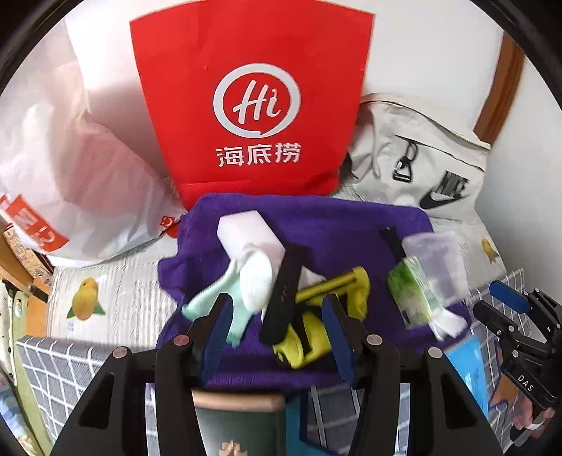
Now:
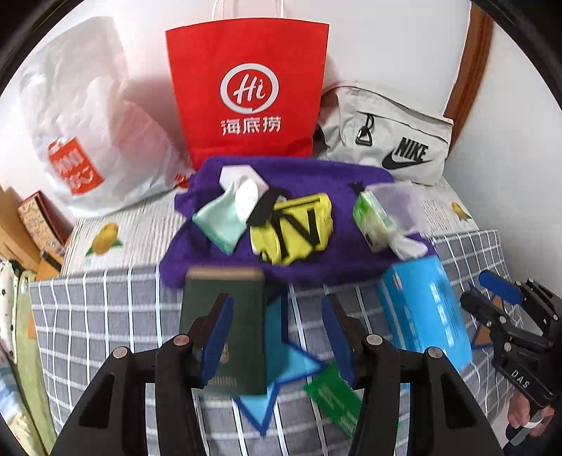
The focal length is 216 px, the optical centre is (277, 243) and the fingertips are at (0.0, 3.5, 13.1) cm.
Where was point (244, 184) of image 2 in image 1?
[252, 259]
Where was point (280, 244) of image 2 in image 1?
[302, 344]
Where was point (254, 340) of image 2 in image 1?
out of view
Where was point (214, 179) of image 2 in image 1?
[210, 231]
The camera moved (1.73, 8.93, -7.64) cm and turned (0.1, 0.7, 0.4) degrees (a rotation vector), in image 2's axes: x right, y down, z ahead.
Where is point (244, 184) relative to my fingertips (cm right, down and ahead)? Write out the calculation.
Match in image 1: (252, 259)
Lens distortion: small
With the camera's turn undone = (252, 259) rotated by (-0.1, -0.7, -0.4) degrees = (249, 260)
Parallax in y = 260 − 184 = 76 px
Pixels from centre = 260 − 243 = 17 px
Depth = (focal length × move down − pixels from centre × move ahead) / parallax = (216 × 8.93 − 17 × (-7.64)) / 76 = (1928.88 − (-129.88)) / 76 = 2058.76 / 76 = 27.1 cm
Right of the camera ≈ -4.2 cm
Down from the camera ≈ -7.7 cm
Offset = (right, down, depth) − fingertips = (-4.2, -7.7, 27.1) − (0.0, 3.5, 13.1) = (-4.2, -11.2, 14.0) cm
Would the fingertips close on that exact spot? no
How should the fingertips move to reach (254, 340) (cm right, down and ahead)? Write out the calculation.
Match in image 1: out of view, so can't triangulate
Depth ≈ 16.9 cm
Right of the camera ≈ -1.9 cm
Down from the camera ≈ 8.1 cm
Offset = (right, down, depth) − fingertips = (-1.9, 8.1, 16.9) − (0.0, 3.5, 13.1) = (-1.9, 4.6, 3.8) cm
Would the fingertips close on that exact spot? no
